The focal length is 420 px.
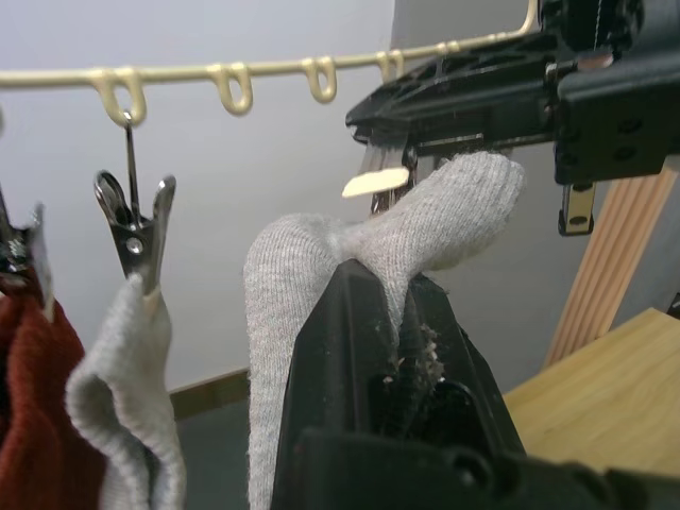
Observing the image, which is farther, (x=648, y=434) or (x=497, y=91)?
(x=648, y=434)

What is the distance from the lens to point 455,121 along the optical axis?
117 millimetres

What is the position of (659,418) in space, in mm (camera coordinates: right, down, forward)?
(252, 131, 331)

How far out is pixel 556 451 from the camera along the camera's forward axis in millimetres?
318

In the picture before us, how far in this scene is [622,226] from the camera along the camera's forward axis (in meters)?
0.407

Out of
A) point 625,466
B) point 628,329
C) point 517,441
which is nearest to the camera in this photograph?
point 517,441

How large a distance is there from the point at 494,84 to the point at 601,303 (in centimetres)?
43.0

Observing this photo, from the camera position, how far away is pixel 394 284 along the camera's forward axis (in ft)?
0.273

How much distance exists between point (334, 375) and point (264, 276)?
0.042 meters

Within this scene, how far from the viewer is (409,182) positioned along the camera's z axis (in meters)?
0.125

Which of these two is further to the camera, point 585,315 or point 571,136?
point 585,315

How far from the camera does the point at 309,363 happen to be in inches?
2.66

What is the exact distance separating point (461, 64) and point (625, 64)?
0.039 meters

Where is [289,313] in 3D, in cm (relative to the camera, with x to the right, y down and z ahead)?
(-1.2, 1.3, 9.1)

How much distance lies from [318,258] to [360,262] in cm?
1.1

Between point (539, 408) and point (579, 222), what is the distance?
10.24 inches

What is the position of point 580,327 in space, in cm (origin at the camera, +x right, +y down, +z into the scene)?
(27.4, 8.5, 47.9)

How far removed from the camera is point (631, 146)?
0.102 meters

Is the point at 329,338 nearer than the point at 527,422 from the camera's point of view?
Yes

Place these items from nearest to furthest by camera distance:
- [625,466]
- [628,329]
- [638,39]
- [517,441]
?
1. [517,441]
2. [638,39]
3. [625,466]
4. [628,329]

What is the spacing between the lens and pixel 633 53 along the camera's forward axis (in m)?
0.095

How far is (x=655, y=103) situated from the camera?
0.094 meters

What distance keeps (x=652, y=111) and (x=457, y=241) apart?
0.184ft
